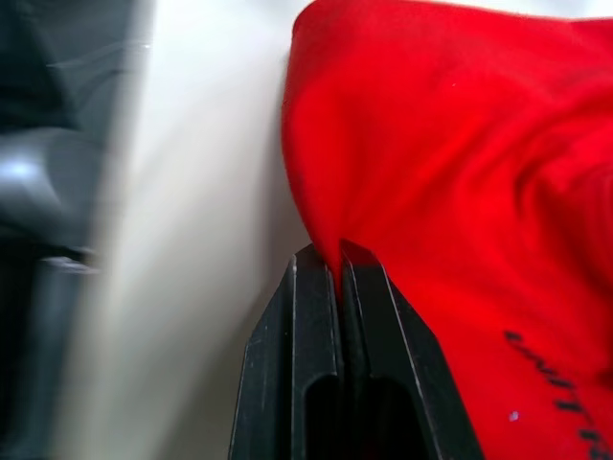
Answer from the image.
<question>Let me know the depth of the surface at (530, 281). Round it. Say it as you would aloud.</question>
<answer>twelve centimetres</answer>
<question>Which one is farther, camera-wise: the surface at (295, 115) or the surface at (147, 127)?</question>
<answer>the surface at (147, 127)</answer>
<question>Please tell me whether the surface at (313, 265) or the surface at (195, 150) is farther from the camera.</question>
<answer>the surface at (195, 150)</answer>
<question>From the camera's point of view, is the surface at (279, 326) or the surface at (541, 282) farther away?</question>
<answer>the surface at (541, 282)</answer>
